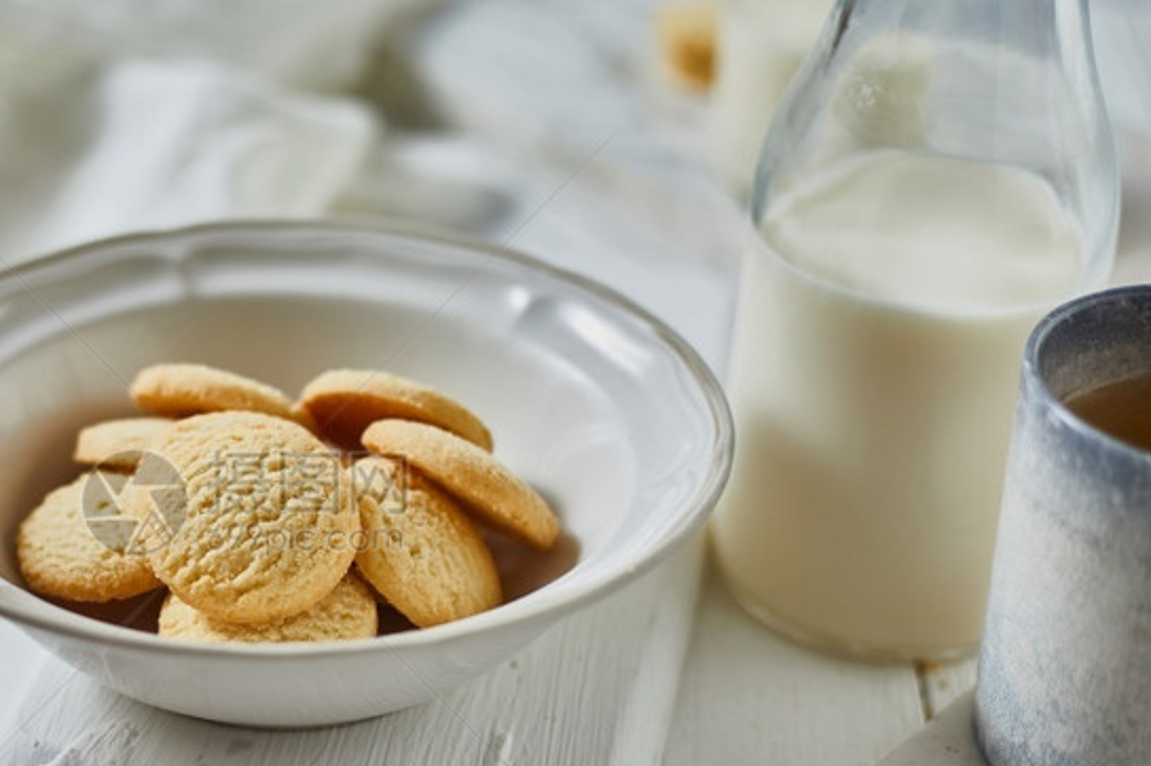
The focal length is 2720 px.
Looking through the camera, the stack of cookies in bowl located at (x=284, y=511) is about 56.9 cm away.
Of the white ceramic bowl located at (x=286, y=324) and the golden brown cookie located at (x=250, y=517), the camera is closer to the golden brown cookie.
The estimated width of the golden brown cookie located at (x=250, y=517) is 4.7 cm.
The 3D distance between the scalloped bowl rim located at (x=284, y=652) and the stack of cookies in bowl located at (x=284, y=511) comes to 4.0 cm.
